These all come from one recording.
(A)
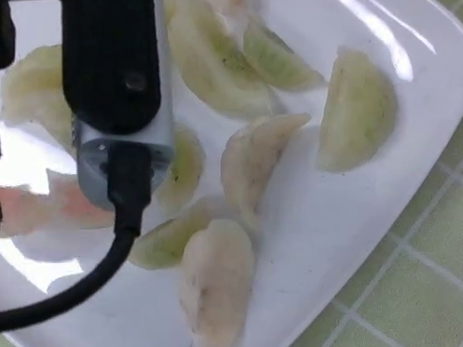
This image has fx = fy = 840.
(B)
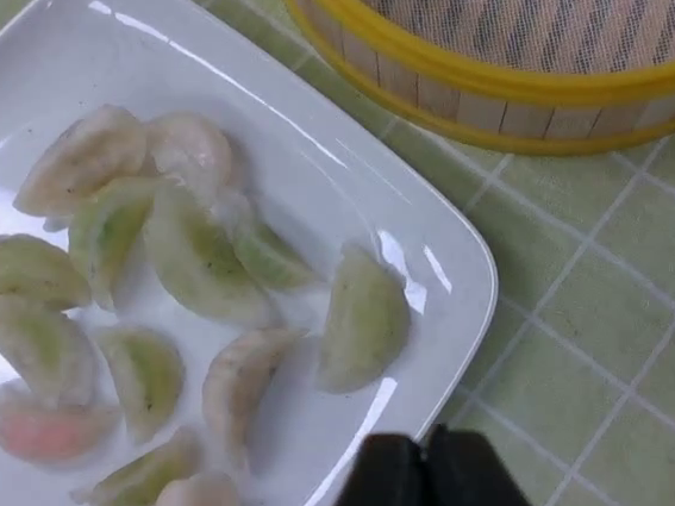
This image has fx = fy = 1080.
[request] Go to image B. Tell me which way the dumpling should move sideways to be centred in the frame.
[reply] right
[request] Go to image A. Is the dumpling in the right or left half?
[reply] right
